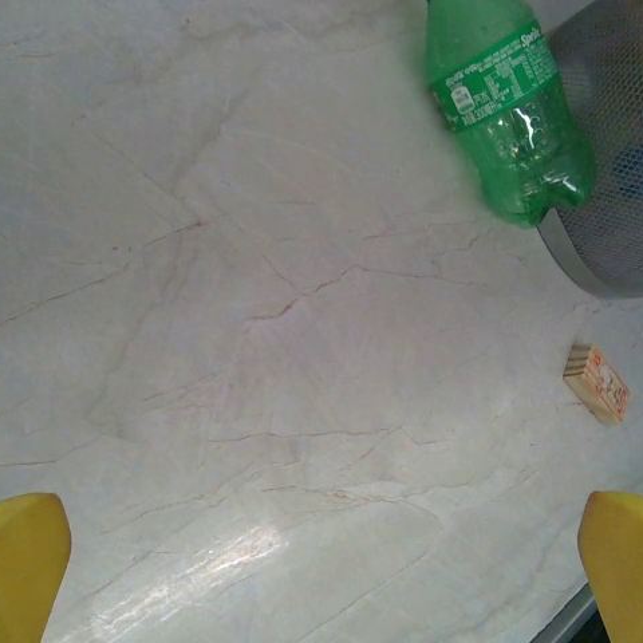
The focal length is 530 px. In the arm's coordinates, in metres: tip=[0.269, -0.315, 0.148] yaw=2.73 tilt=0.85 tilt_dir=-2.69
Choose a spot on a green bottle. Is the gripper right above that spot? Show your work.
Green bottle: at (501, 107)
Spot straight below the gripper: (119, 463)
Gap right in the picture ≈ 0.169 m
Gap up in the picture ≈ 0.172 m
Picture right, in the arm's axes = (cos(yaw), sin(yaw)) = (cos(2.73), sin(2.73)) = (-0.916, 0.400)
Picture up, in the arm's axes = (-sin(yaw), cos(yaw)) = (-0.400, -0.916)
Move = gap right · picture right + gap up · picture up = 0.169 · (-0.916, 0.400) + 0.172 · (-0.400, -0.916) = (-0.224, -0.090) m
Target = tip + move = (0.269, -0.315) + (-0.224, -0.090) = (0.045, -0.405) m
Distance to move = √((-0.224)² + (-0.090)²) = 0.241 m
Lined up (within 0.02 m)? 0.241 ≥ 0.02, so no
